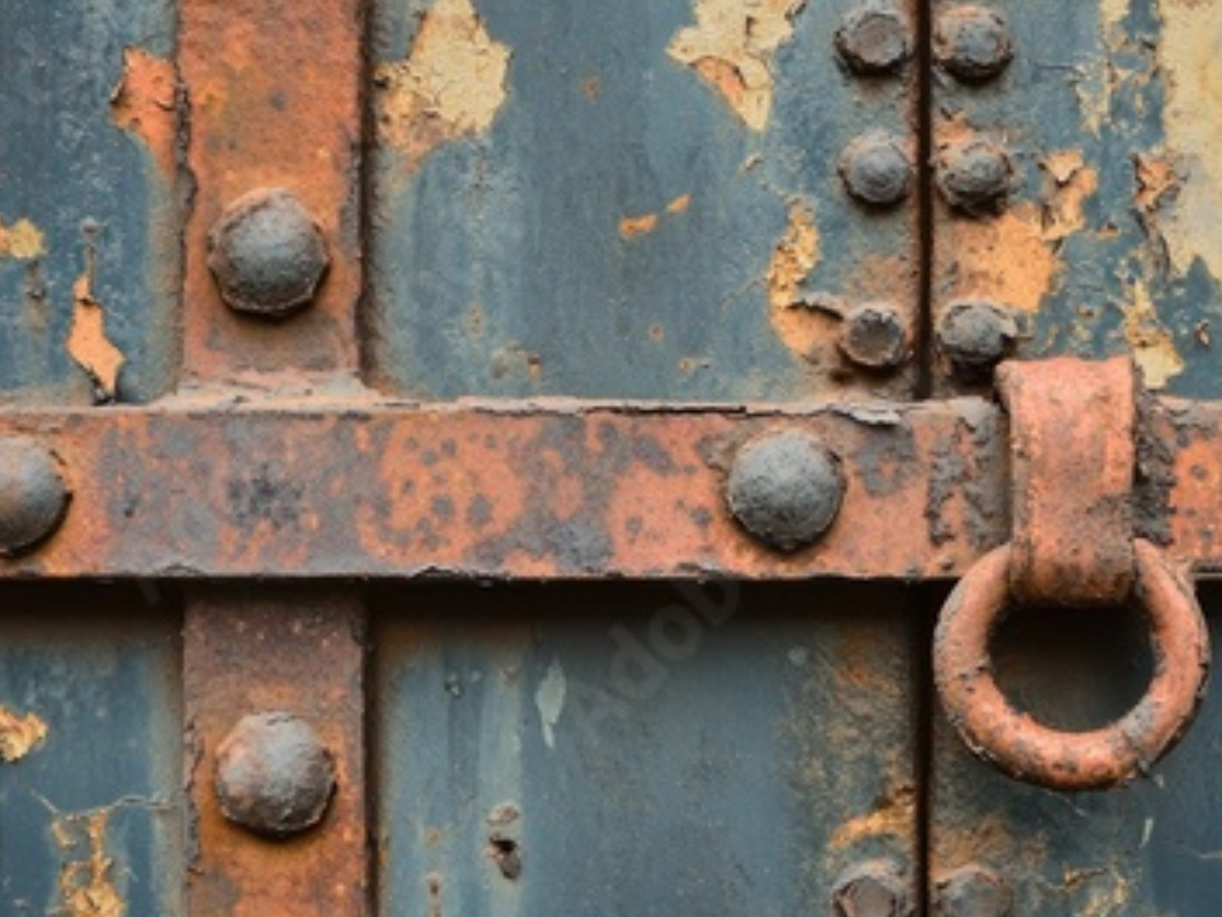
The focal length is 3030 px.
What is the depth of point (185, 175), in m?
0.934
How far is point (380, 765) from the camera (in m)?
0.945
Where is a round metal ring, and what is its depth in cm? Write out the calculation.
Position in the image: (1060, 745)
Edges: (939, 686), (1206, 675)
Size in the image = √((1206 - 939)² + (686 - 675)²) = 267 px
Actual size ≈ 7.8 cm
Distance = focal length · actual size / size in the image = 3030 · 7.8 / 267 = 88.5 cm
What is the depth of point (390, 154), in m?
0.948
